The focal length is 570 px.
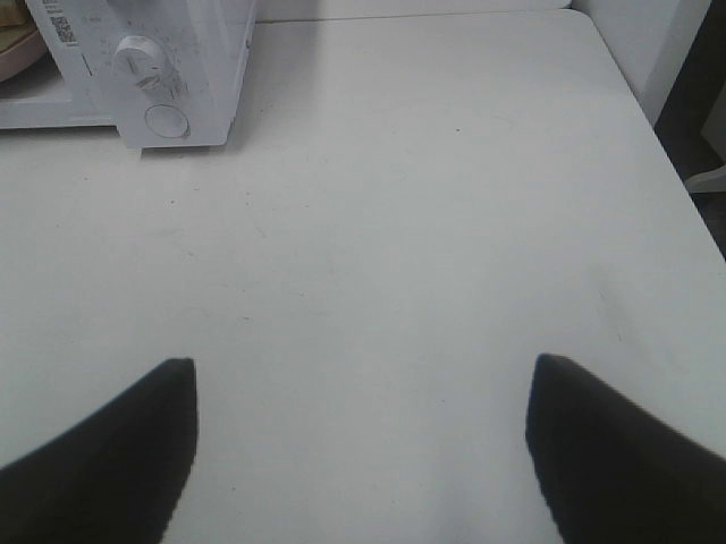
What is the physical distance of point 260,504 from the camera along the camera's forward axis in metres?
0.338

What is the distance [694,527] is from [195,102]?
18.86 inches

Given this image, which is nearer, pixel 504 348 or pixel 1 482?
pixel 1 482

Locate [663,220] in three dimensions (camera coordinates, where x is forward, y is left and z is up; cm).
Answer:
(46.8, -24.5, 2.5)

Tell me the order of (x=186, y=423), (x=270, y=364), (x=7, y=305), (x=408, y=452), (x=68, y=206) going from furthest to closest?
(x=68, y=206) → (x=7, y=305) → (x=270, y=364) → (x=408, y=452) → (x=186, y=423)

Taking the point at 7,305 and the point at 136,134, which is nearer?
the point at 7,305

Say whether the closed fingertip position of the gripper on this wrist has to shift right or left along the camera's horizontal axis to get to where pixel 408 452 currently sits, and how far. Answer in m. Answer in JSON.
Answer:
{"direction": "right", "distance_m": 0.028}

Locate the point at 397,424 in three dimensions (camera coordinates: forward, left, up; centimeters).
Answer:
(36.4, -2.2, -11.1)

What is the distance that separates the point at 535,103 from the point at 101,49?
15.63 inches

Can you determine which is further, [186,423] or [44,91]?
[44,91]

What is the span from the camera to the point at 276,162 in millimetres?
527

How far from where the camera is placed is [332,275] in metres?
0.440

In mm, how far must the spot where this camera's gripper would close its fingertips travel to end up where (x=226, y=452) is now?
270

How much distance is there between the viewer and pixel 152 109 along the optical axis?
48.7 cm

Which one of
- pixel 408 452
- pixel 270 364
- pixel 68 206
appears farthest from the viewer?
pixel 68 206

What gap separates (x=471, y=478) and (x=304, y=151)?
324 millimetres

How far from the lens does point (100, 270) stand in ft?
1.489

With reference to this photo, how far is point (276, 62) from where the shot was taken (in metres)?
0.631

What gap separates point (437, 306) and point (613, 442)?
333 millimetres

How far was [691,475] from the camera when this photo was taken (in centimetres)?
7.4

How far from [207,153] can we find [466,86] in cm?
27.3

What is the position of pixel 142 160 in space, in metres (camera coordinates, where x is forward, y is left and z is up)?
(0.536, 0.207, 0.085)

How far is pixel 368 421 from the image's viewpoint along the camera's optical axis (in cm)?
36.6

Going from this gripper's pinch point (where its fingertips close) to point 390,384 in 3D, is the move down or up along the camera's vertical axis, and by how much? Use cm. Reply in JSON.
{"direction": "down", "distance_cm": 5.9}

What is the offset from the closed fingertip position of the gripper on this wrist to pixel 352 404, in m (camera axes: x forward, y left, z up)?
(0.253, 0.007, -0.070)

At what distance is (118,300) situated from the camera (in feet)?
1.427

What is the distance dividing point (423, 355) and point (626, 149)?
11.50 inches
